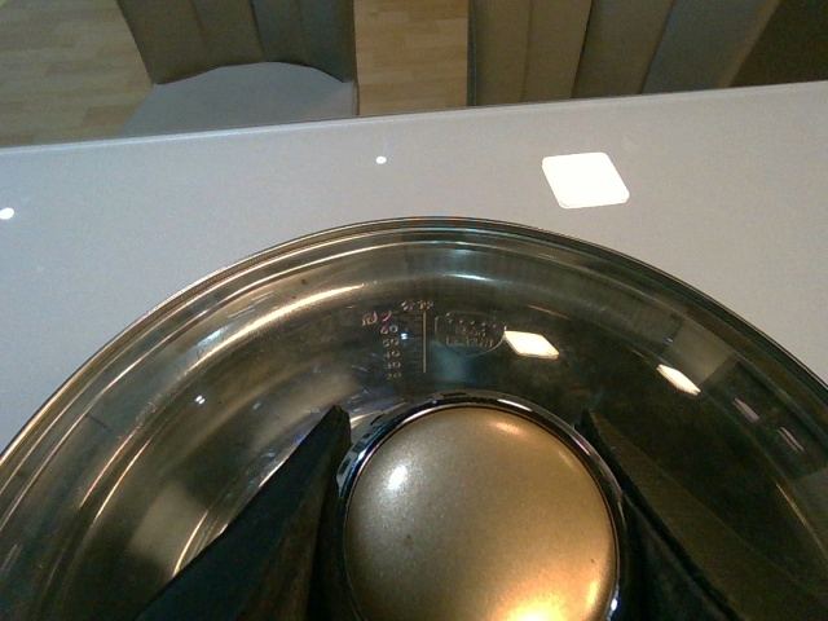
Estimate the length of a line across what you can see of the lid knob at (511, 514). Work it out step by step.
Actual size ~ 3.9 cm
Edges: (346, 514), (612, 514)
Size in pixels = 612 - 346 = 266 px
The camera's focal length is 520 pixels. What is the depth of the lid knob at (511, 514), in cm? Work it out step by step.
Distance = focal length * actual size / size in pixels = 520 * 3.9 / 266 = 7.6 cm
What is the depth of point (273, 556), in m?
0.06
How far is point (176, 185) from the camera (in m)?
0.44
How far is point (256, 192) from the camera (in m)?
0.43
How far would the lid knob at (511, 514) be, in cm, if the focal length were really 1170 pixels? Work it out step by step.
Distance = focal length * actual size / size in pixels = 1170 * 3.9 / 266 = 17.2 cm
